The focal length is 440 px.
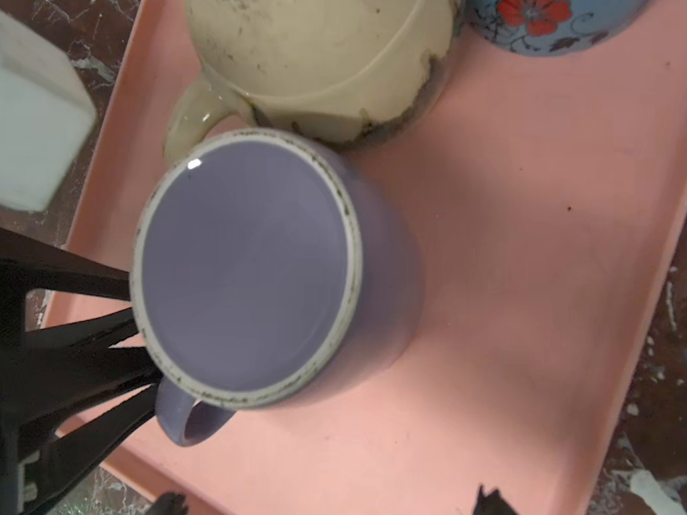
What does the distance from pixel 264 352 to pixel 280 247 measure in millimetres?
27

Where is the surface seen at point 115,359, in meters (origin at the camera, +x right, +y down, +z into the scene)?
(-0.075, 0.031, 0.142)

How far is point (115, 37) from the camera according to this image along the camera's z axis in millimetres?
266

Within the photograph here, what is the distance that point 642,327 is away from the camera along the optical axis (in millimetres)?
158

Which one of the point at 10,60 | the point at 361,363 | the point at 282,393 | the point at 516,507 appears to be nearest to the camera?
the point at 10,60

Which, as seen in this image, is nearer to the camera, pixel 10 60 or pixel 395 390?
pixel 10 60

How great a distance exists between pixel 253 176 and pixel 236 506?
15.9 cm

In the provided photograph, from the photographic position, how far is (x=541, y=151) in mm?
185

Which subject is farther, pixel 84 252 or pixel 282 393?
pixel 84 252

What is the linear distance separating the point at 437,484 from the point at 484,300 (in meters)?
0.073

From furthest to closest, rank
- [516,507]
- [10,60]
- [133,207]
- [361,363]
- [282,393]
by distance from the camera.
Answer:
1. [133,207]
2. [516,507]
3. [361,363]
4. [282,393]
5. [10,60]

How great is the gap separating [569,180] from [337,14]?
113 mm

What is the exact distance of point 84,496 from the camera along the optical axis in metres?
0.238

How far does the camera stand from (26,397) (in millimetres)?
113

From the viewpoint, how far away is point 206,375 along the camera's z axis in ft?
0.395

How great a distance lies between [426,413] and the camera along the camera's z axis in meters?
0.188

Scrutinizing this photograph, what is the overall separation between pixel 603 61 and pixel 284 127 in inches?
5.13

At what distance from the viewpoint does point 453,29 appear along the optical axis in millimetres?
151

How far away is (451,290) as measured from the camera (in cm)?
19.0

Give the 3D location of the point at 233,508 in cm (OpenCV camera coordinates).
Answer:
(-5.3, 11.2, 20.9)

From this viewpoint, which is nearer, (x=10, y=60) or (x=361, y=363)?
(x=10, y=60)

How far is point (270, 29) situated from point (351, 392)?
140 mm

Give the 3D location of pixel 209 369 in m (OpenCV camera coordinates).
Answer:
(-0.037, 0.029, 0.121)
